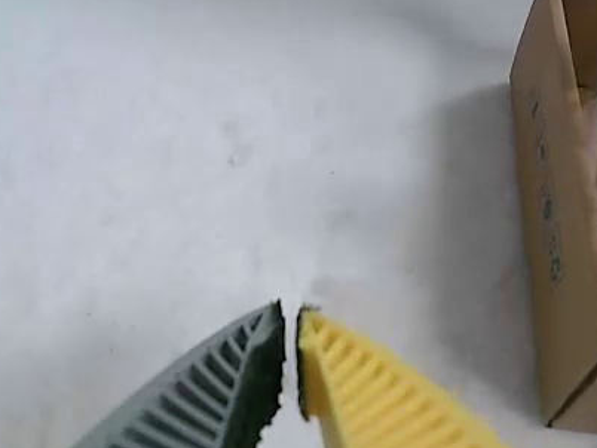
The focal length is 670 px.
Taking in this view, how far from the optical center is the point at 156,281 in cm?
24.1

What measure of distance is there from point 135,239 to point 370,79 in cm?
12.6

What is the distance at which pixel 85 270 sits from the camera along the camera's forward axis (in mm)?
243

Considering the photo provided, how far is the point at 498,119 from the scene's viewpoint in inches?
11.36

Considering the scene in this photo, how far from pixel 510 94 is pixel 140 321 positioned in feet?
0.614

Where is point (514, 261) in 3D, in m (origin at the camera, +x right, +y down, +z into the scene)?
(0.081, 0.014, 0.249)

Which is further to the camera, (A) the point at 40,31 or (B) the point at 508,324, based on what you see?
(A) the point at 40,31

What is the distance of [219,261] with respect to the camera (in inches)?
9.68

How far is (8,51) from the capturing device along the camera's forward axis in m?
0.300

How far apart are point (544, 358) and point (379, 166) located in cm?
9.7

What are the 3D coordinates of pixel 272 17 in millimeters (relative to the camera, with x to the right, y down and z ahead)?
(-13, -100, 321)

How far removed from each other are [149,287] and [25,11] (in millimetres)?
161

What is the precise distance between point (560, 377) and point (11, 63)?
25.2 centimetres

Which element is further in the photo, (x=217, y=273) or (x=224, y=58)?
(x=224, y=58)

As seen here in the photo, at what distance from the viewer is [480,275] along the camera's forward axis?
9.64 inches

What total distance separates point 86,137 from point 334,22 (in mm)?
129

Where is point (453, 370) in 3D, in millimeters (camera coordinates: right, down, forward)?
(52, 49, 224)

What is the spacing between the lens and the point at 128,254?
0.247 metres

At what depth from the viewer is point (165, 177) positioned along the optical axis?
0.266 meters

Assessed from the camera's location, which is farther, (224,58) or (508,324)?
(224,58)

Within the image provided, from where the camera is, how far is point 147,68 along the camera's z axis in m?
0.296
